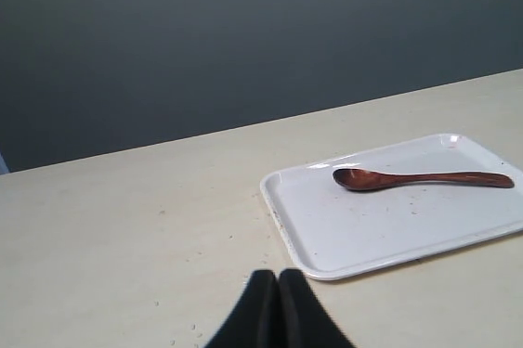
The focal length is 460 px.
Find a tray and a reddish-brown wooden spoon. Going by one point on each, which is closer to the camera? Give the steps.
Tray: pixel (394, 232), depth ~ 44.0 cm
Reddish-brown wooden spoon: pixel (422, 177), depth ~ 51.1 cm
Depths: 44.0 < 51.1
Answer: tray
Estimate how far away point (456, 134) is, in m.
0.595
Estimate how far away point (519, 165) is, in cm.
52.2
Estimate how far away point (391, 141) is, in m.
0.613
